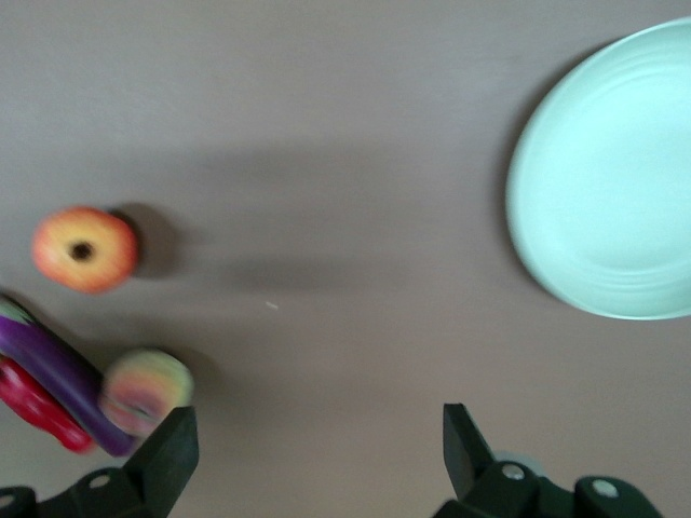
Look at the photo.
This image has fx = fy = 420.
How far forward, along the gripper's axis, is the eggplant from the tips of the jaws, in millimetres? Return JSON.
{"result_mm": 244}

How big is the gap between the gripper tips and the red chili pepper, in millimetres? Return JSON.
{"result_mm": 404}

Left/right offset of the green plate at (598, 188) with respect to the end effector, in millimetres? Return JSON. Count right as positive.
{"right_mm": 218}

